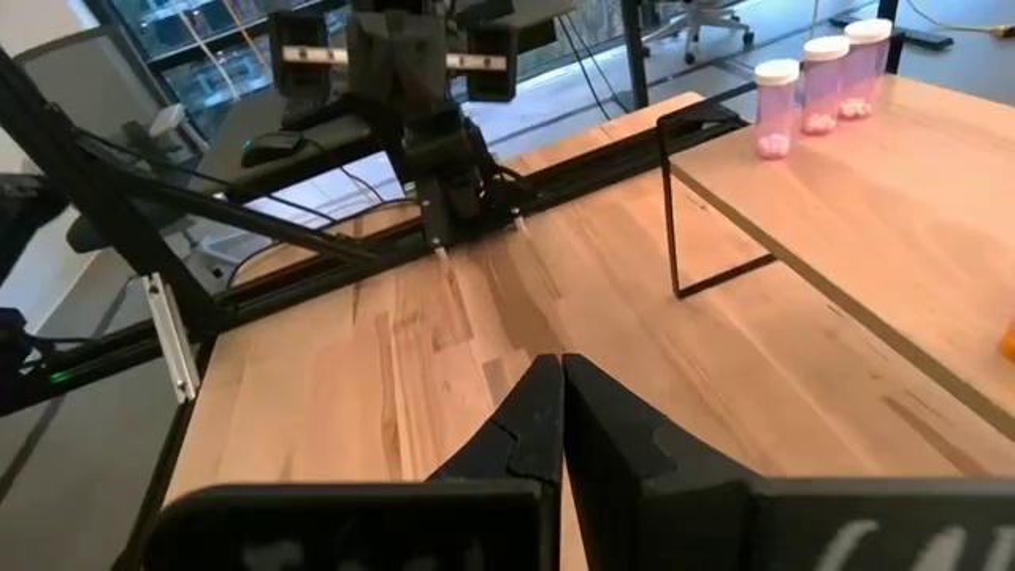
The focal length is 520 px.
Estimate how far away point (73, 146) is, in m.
0.488
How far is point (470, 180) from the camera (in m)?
0.637
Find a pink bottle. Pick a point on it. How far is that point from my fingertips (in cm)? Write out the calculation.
Where the fingertips would meet: at (567, 373), depth: about 10.9 cm
Pink bottle: at (777, 73), depth: about 33.0 cm
Forward = object depth - fingertip depth = 33.0 - 10.9 = 22.1 cm
Right of the fingertips: about 15.8 cm
Down from the fingertips: about -15.6 cm
Straight-line distance = sqrt(forward^2 + right^2 + down^2) = sqrt(22.1^2 + 15.8^2 + (-15.6)^2) = 31.3 cm
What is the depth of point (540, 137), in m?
2.820
